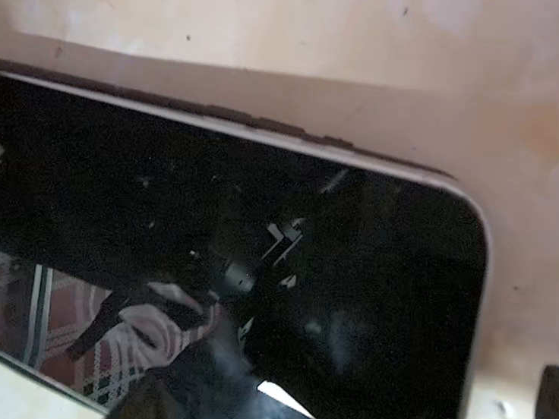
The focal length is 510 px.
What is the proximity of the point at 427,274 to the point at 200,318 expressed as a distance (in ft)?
0.184

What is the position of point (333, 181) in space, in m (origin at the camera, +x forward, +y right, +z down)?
(0.110, 0.012, -0.006)

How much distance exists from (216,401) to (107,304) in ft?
0.121

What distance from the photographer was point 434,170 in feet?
0.359

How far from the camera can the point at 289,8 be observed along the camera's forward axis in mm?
114

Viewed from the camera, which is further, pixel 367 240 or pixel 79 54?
pixel 79 54

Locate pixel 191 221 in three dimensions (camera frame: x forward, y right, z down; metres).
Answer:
(0.127, -0.020, 0.002)

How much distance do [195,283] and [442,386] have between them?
60 millimetres

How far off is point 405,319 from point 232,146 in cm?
5.2

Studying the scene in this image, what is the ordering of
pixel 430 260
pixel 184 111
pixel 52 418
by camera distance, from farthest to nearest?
pixel 52 418 > pixel 184 111 > pixel 430 260

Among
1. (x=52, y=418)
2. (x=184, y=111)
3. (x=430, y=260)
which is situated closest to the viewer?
(x=430, y=260)

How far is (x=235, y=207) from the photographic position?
0.398 ft

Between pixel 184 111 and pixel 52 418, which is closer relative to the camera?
pixel 184 111

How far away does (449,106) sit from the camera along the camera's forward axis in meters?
0.105

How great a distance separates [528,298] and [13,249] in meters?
0.134

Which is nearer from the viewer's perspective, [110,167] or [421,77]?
[421,77]

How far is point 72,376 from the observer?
15.6 cm

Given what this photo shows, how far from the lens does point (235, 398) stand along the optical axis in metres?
0.132

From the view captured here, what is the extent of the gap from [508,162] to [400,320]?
3.9 cm

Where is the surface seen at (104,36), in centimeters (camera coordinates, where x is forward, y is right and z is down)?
(13.7, -4.5, -4.4)

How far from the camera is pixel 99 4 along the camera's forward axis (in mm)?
135

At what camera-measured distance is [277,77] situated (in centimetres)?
11.9

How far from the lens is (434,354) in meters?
0.109
